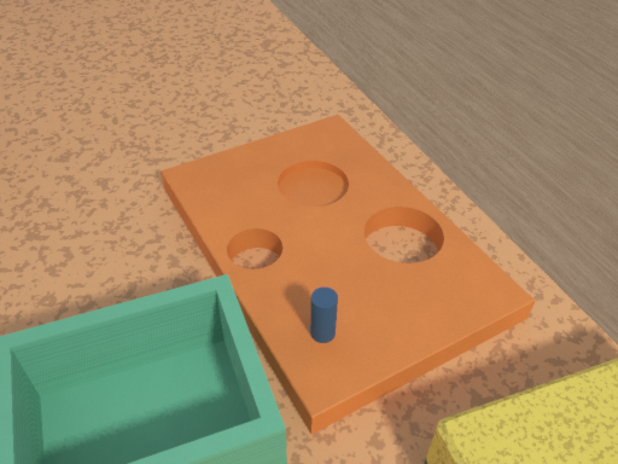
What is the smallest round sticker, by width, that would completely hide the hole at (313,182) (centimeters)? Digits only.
4
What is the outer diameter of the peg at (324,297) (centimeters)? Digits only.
1
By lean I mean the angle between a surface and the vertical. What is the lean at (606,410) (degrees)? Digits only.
90
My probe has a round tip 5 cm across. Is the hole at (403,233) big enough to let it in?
no
